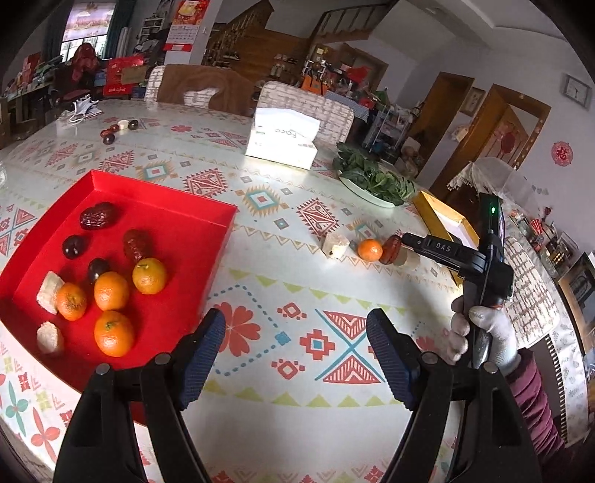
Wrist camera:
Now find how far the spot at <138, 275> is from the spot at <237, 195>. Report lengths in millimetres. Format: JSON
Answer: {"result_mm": 201}
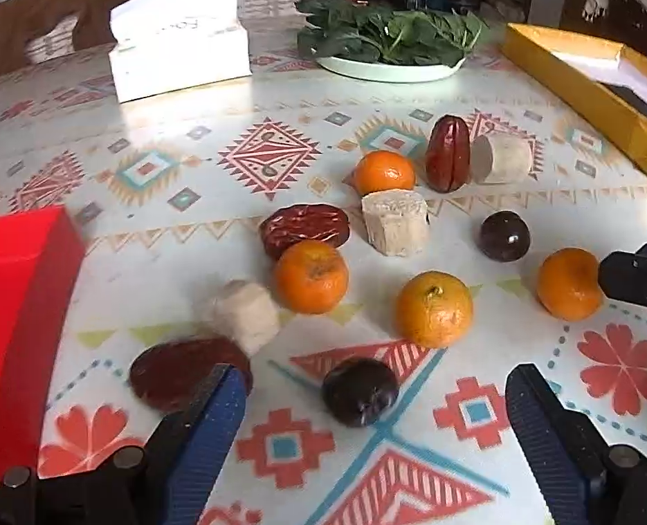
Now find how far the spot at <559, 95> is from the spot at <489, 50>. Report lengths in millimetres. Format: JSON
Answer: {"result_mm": 156}
